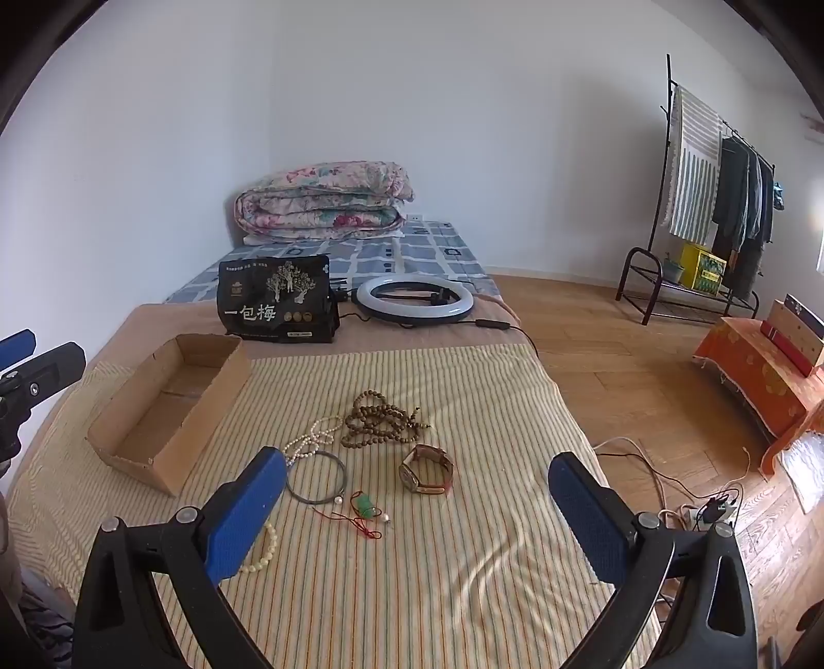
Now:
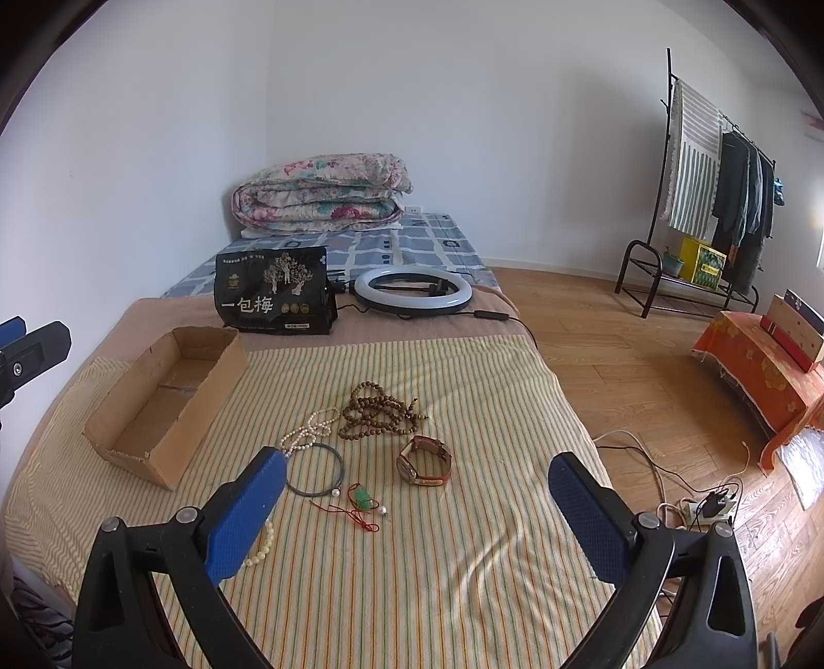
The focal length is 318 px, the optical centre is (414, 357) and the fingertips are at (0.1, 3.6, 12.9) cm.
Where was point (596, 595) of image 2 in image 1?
[596, 601]
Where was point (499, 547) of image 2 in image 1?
[500, 554]
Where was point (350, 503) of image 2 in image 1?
[352, 510]
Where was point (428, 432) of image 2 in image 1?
[430, 440]
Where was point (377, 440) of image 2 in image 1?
[380, 449]
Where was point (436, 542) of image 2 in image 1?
[438, 549]
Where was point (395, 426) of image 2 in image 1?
[397, 435]
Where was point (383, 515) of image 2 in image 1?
[385, 523]
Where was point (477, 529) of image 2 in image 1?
[479, 536]
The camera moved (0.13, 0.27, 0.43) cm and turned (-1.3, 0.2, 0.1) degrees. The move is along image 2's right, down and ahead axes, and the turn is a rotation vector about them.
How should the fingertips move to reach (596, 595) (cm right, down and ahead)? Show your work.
Same point in image 1: (596, 601)
Lens distortion: too large to triangulate
Estimated depth ≈ 20.2 cm
Right of the camera ≈ 17.5 cm
Down from the camera ≈ 22.9 cm
From the fingertips = (right, down, depth) − fingertips = (17.5, 22.9, 20.2) − (0.1, 3.6, 12.9) = (17.4, 19.3, 7.3) cm
Is that point where the fingertips would close? no
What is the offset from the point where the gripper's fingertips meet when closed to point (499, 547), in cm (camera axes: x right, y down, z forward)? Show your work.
Same point in image 1: (500, 554)
Lens distortion: too large to triangulate
Estimated depth ≈ 25.7 cm
Right of the camera ≈ 8.1 cm
Down from the camera ≈ 18.2 cm
From the fingertips = (right, down, depth) − fingertips = (8.1, 18.2, 25.7) − (0.1, 3.6, 12.9) = (8.0, 14.6, 12.8) cm
Is that point where the fingertips would close? no
